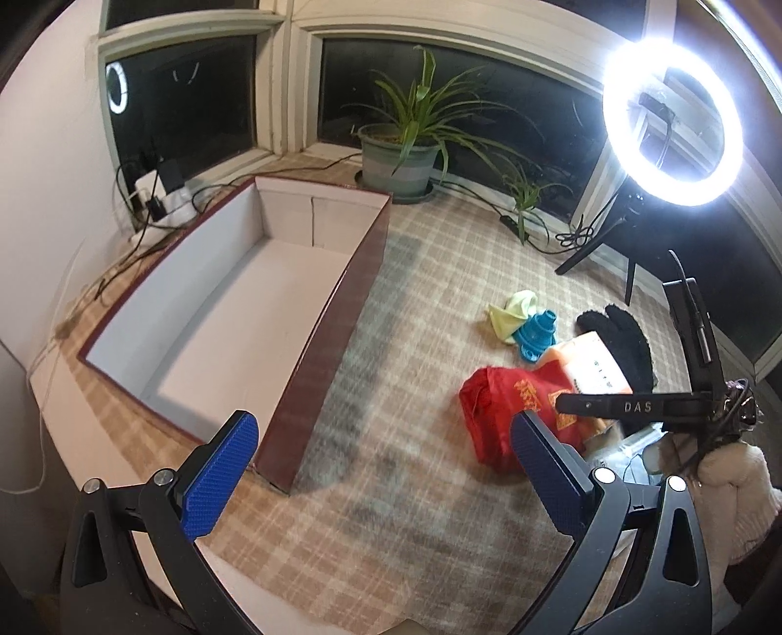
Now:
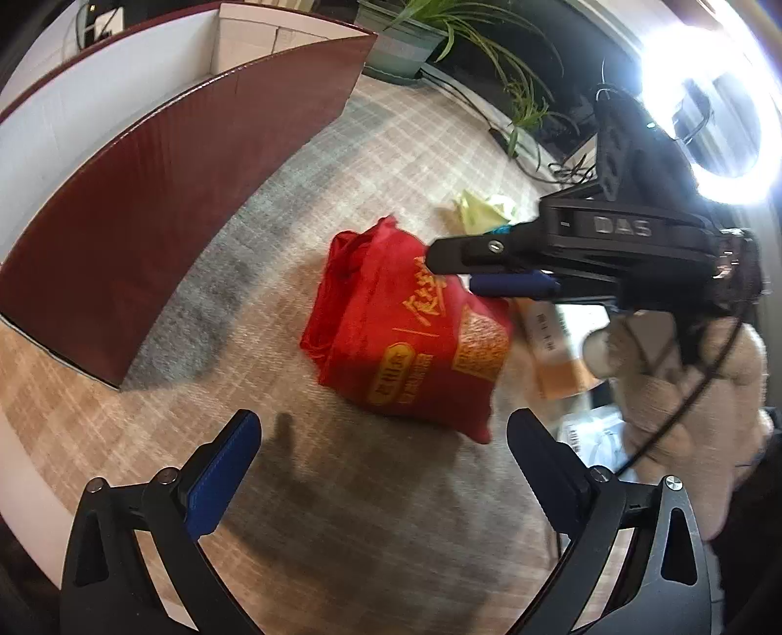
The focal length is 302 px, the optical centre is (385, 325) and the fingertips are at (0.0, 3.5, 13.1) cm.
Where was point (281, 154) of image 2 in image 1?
[353, 313]
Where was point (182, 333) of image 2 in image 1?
[325, 455]
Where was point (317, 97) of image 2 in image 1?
[370, 262]
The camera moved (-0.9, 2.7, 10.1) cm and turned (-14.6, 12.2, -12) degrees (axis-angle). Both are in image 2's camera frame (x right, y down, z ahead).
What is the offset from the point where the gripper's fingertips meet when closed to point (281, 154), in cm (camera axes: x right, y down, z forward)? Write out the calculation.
In image 1: (353, 313)
Lens distortion: too large to triangulate
Estimated depth ~ 18.2 cm
Right of the camera ~ -7.5 cm
Down from the camera ~ -12.3 cm
Offset = (right, down, depth) - fingertips = (-7.5, -12.3, 18.2) - (0.0, 3.5, 13.1) = (-7.5, -15.8, 5.1) cm
Between the fingers? no
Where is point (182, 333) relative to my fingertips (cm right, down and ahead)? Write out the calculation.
In image 1: (325, 455)
Lens distortion: too large to triangulate
Estimated depth ~ 13.0 cm
Right of the camera ~ -10.5 cm
Down from the camera ~ 0.5 cm
Offset = (right, down, depth) - fingertips = (-10.5, 0.5, 13.0) - (0.0, 3.5, 13.1) = (-10.5, -3.0, -0.1) cm
Between the fingers? no
